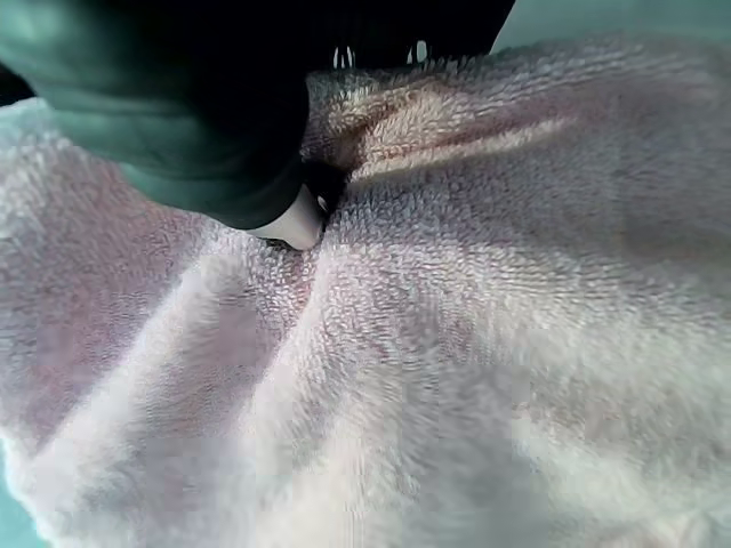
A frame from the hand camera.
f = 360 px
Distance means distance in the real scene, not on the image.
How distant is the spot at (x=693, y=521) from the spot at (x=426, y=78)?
~14.8 centimeters

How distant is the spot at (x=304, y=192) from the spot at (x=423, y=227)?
~3.0 centimeters

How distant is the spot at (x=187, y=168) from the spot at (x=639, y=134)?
~11.5 centimeters

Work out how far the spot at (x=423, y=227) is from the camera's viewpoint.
~8.9 centimeters

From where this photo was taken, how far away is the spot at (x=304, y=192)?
~8.0 centimeters

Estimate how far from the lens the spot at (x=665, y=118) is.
~9.8 centimeters

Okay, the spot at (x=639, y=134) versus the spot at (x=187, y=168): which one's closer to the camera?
the spot at (x=187, y=168)

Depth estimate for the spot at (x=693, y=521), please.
~10.5 centimeters

